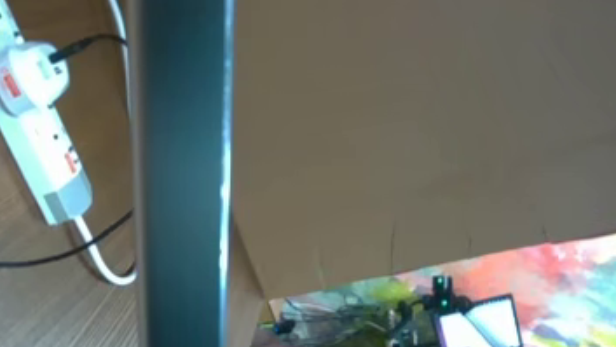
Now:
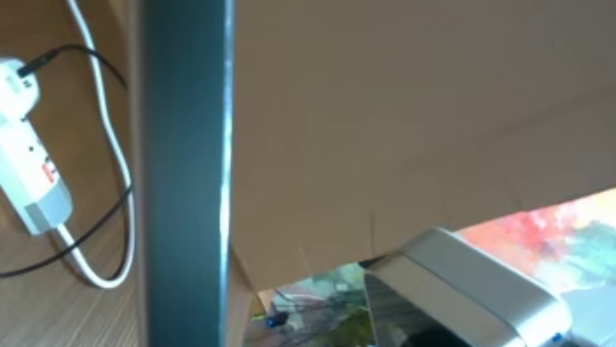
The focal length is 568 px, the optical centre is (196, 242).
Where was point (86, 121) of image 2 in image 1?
[113, 114]
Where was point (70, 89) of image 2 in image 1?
[100, 80]
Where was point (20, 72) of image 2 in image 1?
[51, 57]
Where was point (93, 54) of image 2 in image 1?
[124, 45]
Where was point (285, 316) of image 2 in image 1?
[291, 324]
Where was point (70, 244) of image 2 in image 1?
[88, 239]
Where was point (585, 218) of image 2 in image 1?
[607, 254]
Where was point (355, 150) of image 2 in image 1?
[382, 165]
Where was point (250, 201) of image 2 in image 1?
[270, 207]
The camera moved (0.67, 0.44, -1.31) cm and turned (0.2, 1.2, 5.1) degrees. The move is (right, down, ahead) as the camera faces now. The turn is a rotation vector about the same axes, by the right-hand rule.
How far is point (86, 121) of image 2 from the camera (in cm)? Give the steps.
Match in image 1: (113, 114)
Lens distortion: small
Without the rotation = (113, 114) rotated by (-0.2, -1.2, -5.1) degrees = (90, 124)
Parallax in x = 90 - 86 = 4 px, too small to triangulate
Depth by eye: about 65.1 cm
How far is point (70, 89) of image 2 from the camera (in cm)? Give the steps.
Match in image 1: (100, 80)
Lens distortion: small
Without the rotation = (100, 80) rotated by (-0.2, -1.2, -5.1) degrees = (74, 91)
Parallax in x = 74 - 70 = 4 px, too small to triangulate
Depth by eye: about 63.9 cm
